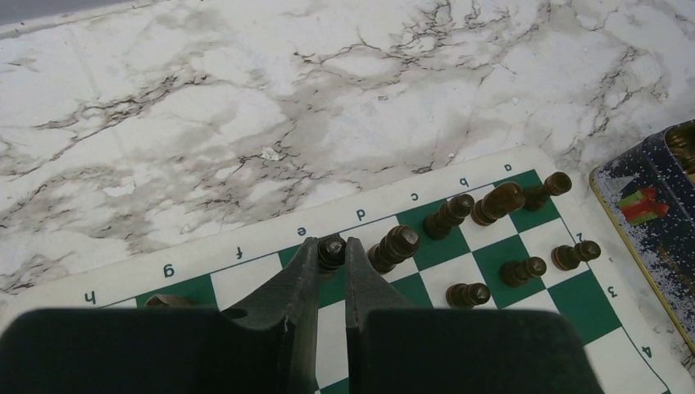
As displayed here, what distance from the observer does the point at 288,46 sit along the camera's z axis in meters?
0.257

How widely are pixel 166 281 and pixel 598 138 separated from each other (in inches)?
12.42

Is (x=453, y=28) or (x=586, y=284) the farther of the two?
(x=453, y=28)

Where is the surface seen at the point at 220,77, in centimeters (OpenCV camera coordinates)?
(-8.7, -8.3, 23.8)

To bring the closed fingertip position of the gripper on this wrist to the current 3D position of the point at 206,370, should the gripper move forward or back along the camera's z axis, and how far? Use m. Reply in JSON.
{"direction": "back", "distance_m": 0.116}

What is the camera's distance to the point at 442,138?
24.9cm

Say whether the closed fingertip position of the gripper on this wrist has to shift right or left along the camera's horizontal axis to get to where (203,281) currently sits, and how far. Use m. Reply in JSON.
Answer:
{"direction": "left", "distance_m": 0.071}

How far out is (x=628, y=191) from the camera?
0.230m

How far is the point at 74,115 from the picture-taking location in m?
0.211

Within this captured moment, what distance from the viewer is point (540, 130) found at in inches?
10.47

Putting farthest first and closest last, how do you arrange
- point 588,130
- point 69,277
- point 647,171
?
1. point 588,130
2. point 647,171
3. point 69,277

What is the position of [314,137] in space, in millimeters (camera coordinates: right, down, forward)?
(-24, -42, 232)

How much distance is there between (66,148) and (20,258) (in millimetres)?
65

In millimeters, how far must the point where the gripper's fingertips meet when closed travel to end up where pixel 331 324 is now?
62

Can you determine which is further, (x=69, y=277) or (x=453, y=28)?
(x=453, y=28)

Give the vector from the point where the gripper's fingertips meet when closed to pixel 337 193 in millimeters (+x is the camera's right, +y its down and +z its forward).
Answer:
(-1, -24, 71)

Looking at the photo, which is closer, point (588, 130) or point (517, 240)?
point (517, 240)

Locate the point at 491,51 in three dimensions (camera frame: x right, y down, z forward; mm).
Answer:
(115, -123, 289)

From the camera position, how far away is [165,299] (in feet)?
0.504

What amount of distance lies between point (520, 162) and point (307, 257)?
0.194m

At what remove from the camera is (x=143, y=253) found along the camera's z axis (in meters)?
0.189

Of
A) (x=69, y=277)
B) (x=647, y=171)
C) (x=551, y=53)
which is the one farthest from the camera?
(x=551, y=53)

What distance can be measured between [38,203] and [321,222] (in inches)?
6.02

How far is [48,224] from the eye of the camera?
18.6 cm

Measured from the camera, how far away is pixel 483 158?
24.7cm

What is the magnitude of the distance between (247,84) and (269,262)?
0.123m

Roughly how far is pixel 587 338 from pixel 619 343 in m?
0.021
